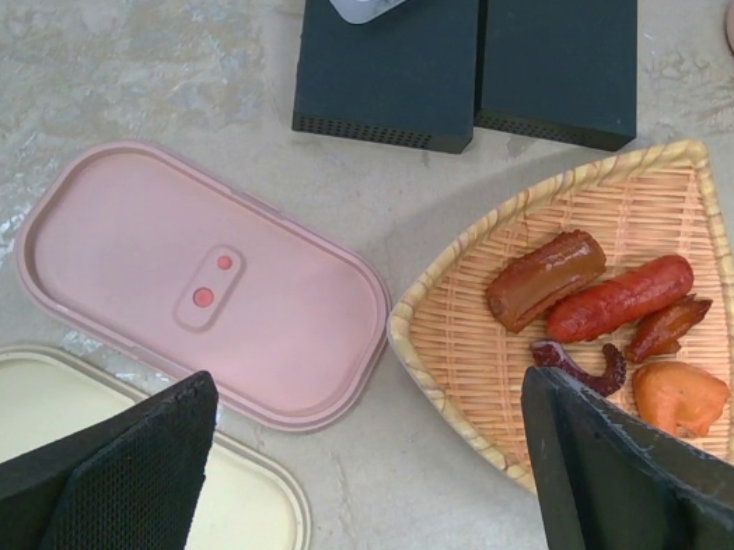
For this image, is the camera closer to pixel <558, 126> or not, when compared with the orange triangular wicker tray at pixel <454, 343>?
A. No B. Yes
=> A
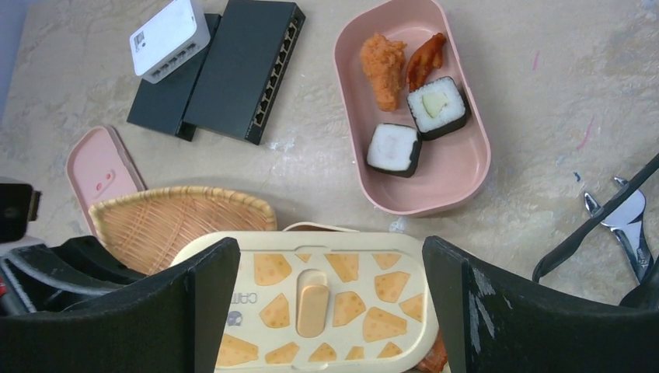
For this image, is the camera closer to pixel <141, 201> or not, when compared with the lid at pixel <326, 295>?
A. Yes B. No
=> B
